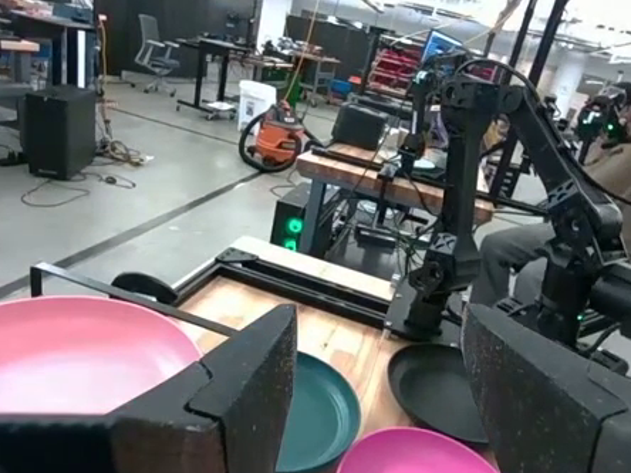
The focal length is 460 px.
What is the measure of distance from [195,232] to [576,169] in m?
2.77

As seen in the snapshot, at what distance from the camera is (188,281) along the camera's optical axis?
77.2cm

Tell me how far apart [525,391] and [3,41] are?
4.15 m

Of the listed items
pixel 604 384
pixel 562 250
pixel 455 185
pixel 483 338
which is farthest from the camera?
pixel 455 185

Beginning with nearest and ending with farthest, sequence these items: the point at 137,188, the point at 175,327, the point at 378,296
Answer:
the point at 175,327 < the point at 378,296 < the point at 137,188

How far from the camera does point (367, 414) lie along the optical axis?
0.58 meters

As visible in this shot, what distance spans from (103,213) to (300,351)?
2.82 meters

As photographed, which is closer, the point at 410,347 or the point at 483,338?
the point at 483,338

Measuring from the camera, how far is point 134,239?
281.8cm

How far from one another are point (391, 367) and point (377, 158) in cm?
158.3

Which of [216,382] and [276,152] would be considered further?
[276,152]

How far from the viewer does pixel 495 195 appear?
75.34 inches

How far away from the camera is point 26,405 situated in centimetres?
31.7

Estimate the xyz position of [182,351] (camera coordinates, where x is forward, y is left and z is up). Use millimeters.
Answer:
(363, 103, -90)

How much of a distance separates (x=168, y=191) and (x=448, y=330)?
3247mm

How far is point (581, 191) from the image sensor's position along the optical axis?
524 mm

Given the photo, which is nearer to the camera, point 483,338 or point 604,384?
point 604,384

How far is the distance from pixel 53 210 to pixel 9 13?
173.1 centimetres

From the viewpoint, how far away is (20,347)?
0.35m

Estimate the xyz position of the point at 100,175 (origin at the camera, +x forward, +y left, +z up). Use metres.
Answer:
(3.673, 1.662, 0.472)

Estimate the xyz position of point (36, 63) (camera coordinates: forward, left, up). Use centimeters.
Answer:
(371.9, 216.7, 135.0)

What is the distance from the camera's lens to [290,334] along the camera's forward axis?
91 mm

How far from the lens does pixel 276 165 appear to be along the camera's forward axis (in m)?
4.72
